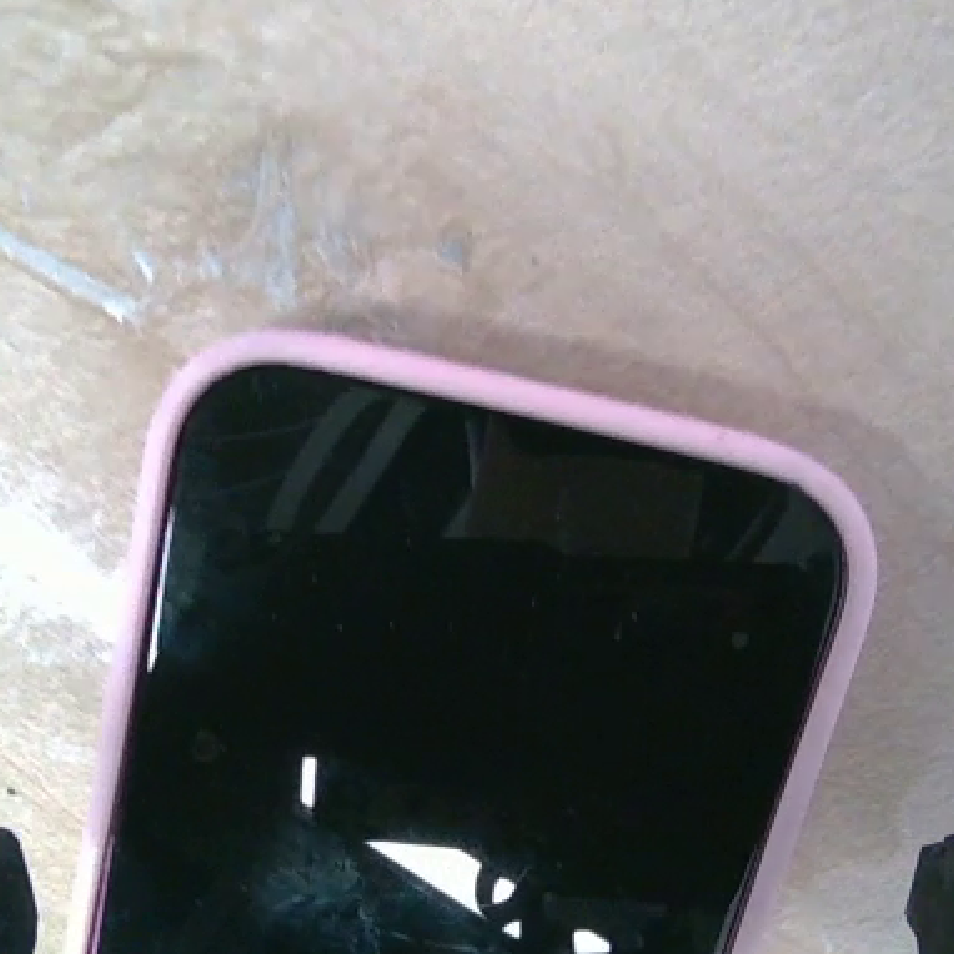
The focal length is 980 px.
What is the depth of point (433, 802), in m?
0.111
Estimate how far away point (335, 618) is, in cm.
10.7
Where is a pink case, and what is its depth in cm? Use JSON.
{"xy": [308, 350], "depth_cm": 10.2}
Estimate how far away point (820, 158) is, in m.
0.099
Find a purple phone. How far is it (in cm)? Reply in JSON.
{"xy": [480, 675], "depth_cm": 10.7}
